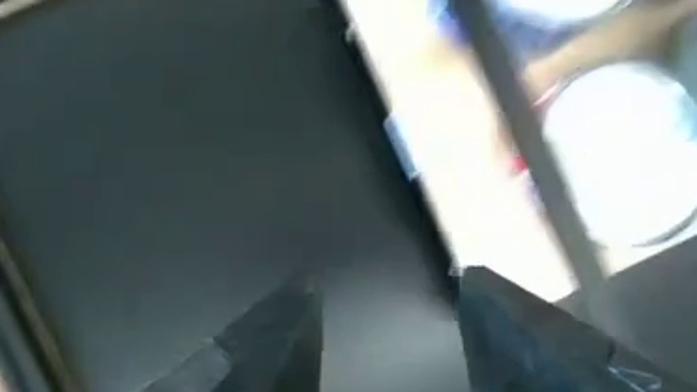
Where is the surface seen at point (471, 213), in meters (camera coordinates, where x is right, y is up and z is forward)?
(0.059, -0.008, 0.290)

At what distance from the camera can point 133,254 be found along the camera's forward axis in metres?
0.327

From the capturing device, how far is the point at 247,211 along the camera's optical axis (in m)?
0.330

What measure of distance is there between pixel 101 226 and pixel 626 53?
0.286 metres

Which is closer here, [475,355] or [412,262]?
[475,355]

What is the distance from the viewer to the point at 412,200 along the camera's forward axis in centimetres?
33.5

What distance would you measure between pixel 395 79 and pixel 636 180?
121mm

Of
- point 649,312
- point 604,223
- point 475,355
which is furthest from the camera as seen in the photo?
point 649,312

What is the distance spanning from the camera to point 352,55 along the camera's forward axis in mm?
336

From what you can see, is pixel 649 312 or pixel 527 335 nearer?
pixel 527 335

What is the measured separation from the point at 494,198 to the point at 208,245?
0.153 meters

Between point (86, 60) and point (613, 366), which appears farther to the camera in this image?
point (86, 60)

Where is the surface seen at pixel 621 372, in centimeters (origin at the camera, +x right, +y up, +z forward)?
(3.0, -2.0, 6.8)

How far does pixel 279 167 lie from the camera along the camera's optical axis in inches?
13.07

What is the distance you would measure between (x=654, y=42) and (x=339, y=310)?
0.212m

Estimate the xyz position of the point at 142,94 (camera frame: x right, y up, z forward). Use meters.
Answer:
(-0.113, 0.056, 0.330)

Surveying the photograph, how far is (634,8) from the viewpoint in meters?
0.298

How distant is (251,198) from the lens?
1.084 feet

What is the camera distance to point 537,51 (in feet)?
0.919

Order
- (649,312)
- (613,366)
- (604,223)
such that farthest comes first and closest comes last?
(649,312)
(604,223)
(613,366)

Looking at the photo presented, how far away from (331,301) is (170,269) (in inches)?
3.50

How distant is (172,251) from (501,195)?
6.90 inches

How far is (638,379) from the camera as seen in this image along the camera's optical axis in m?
0.066
